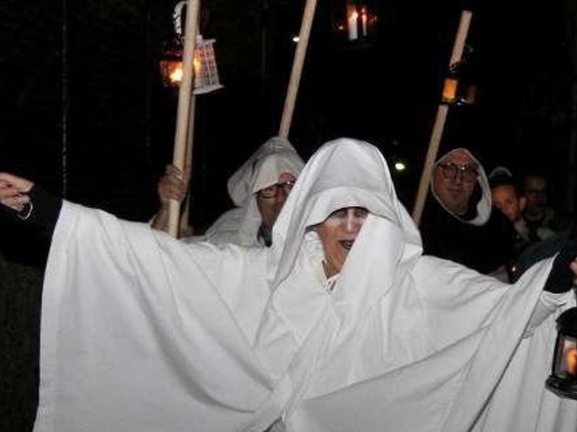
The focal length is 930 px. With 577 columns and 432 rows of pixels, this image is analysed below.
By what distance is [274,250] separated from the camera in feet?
13.7

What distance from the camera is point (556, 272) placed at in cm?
369

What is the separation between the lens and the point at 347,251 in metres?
4.10

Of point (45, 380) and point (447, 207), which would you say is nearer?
point (45, 380)

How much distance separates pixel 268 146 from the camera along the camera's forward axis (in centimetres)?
608

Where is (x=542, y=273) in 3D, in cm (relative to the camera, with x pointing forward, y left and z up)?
(372, -103, -23)

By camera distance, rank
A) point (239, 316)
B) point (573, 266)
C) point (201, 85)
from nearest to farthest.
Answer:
point (573, 266) < point (239, 316) < point (201, 85)

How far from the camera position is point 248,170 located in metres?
6.42

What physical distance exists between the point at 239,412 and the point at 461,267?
1187 mm

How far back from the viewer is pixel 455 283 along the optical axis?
13.5 feet

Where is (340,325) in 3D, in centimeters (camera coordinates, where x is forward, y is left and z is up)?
(401, -23, -48)

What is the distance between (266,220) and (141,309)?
1.85 metres

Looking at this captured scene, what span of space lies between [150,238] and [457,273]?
1.37m

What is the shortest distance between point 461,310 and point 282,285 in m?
0.79

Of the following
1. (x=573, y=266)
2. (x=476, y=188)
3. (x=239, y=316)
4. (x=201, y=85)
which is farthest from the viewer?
(x=476, y=188)

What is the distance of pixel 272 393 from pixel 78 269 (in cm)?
98

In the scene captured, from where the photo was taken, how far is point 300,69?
5277mm

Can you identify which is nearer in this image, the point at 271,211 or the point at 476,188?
the point at 271,211

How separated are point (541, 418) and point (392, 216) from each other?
44.3 inches

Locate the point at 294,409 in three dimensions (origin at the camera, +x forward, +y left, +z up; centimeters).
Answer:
(398, -2, -83)

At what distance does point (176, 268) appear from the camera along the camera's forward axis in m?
4.02

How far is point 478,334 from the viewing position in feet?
12.9
